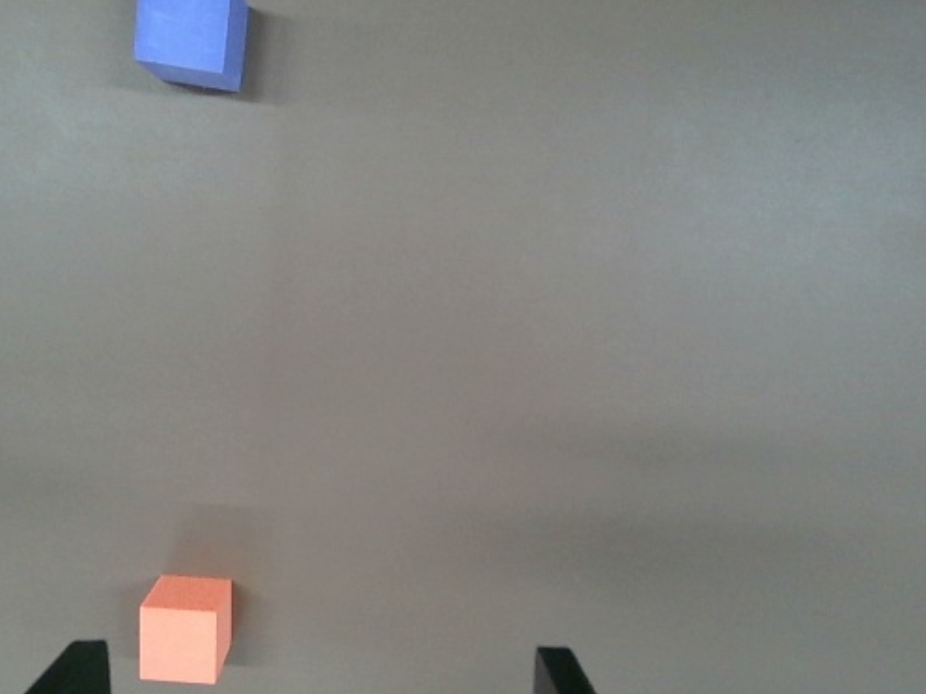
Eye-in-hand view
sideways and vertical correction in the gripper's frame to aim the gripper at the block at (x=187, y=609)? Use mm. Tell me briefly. Shift 132 mm left and 150 mm down.
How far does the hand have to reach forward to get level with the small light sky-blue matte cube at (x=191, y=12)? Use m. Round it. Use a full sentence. Looking down the gripper's axis, the fingertips are behind the small light sky-blue matte cube at (x=191, y=12) by 0.34 m.
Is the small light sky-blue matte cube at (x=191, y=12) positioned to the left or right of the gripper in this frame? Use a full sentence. Relative to my fingers, the small light sky-blue matte cube at (x=191, y=12) is on my left.
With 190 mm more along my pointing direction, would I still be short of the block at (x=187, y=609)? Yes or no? Yes.
